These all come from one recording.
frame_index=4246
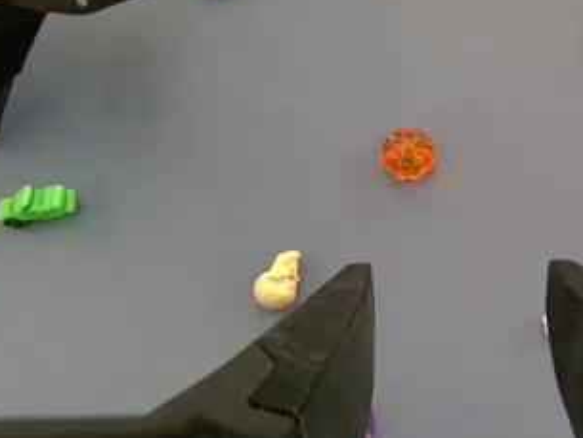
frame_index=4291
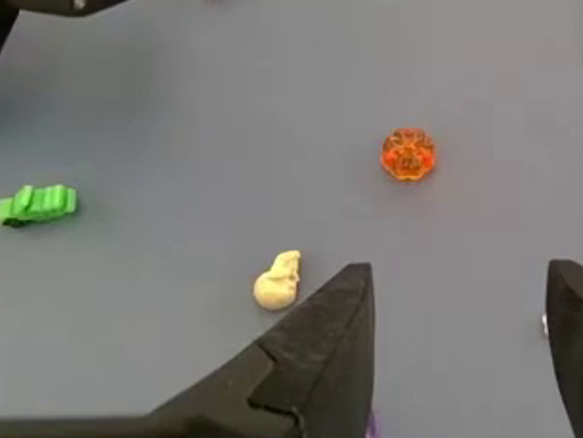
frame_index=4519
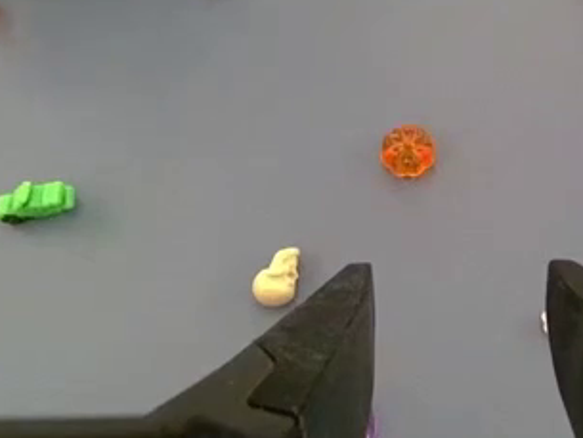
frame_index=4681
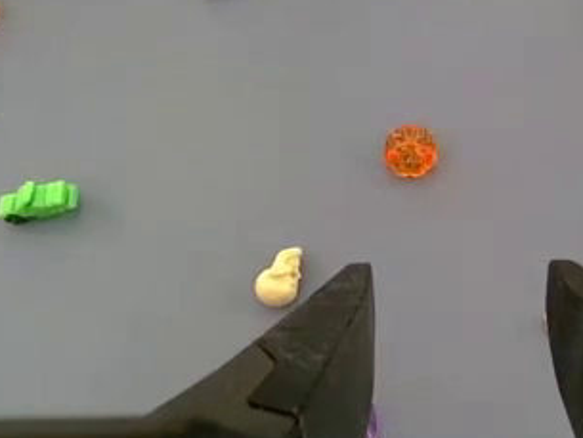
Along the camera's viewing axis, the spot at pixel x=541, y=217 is 24.1cm out.
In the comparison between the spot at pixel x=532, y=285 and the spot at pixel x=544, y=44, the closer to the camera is the spot at pixel x=532, y=285.
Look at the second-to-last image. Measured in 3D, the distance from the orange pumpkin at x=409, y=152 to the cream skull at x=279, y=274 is 7.5cm.
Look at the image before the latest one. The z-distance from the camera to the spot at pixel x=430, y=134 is 26.7cm.
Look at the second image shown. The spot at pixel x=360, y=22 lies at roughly 30.1cm from the camera.
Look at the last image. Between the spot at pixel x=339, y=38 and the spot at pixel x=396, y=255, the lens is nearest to the spot at pixel x=396, y=255.
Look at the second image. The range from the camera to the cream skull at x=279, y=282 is 24.5cm.
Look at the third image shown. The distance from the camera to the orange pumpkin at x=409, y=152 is 25.9cm.
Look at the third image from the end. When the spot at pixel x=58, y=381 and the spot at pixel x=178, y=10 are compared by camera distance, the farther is the spot at pixel x=178, y=10.
